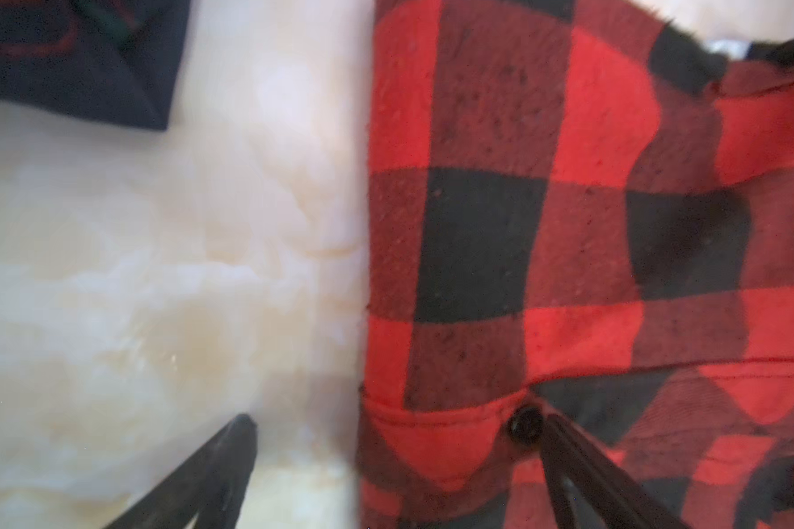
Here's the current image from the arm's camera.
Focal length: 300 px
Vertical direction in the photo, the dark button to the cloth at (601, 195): up.
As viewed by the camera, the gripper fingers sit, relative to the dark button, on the left.
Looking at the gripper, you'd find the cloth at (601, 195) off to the right in this shot.
